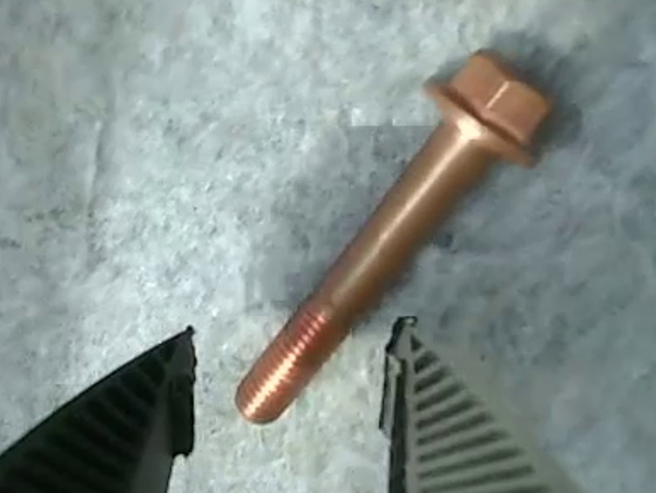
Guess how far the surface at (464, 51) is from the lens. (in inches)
Around 4.8 inches
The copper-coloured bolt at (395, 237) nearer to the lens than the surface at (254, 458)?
Yes
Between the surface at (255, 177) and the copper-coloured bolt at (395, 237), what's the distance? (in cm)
Around 2.5 centimetres
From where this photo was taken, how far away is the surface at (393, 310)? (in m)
Around 0.140 metres
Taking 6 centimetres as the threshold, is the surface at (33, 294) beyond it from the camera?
Yes
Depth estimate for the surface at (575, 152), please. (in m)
Around 0.129 metres
